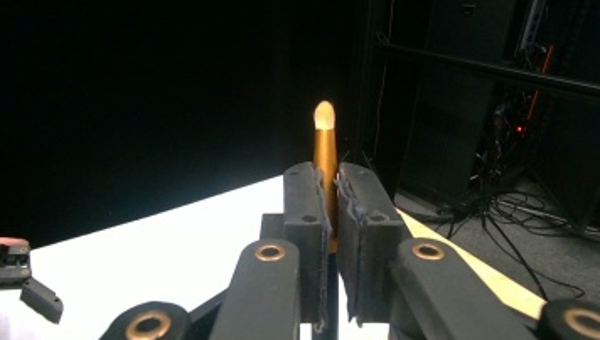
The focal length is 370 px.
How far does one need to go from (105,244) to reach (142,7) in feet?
2.153

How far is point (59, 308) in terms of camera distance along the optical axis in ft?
0.963

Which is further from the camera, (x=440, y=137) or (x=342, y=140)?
(x=440, y=137)

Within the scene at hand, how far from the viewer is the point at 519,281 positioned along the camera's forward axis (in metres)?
1.385

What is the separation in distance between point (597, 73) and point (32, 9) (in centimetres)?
197.8

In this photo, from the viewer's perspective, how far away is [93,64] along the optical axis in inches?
33.25

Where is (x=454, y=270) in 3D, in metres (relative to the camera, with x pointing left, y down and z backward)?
(-0.028, 0.018, -0.066)

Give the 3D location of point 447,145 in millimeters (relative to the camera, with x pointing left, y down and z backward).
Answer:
(-640, -106, -1598)

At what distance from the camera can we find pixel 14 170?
0.816 metres

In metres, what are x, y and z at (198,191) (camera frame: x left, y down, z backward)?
(0.316, 0.065, -1.132)

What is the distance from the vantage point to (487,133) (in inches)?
66.69

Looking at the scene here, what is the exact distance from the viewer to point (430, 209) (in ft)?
5.654

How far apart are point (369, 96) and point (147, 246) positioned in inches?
45.34

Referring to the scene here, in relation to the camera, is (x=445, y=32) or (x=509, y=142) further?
(x=509, y=142)

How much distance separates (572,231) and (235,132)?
1.570 m

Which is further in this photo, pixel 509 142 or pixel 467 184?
pixel 509 142

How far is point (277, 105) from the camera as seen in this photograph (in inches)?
47.60

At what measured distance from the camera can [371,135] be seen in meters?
1.557

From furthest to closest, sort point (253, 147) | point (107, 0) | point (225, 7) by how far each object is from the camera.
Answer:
point (253, 147), point (225, 7), point (107, 0)

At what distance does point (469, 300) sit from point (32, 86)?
97.2 centimetres

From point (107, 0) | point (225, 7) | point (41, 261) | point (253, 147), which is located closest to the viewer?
point (41, 261)

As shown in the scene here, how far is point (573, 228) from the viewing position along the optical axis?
1.619 meters

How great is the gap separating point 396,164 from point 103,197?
4.035ft
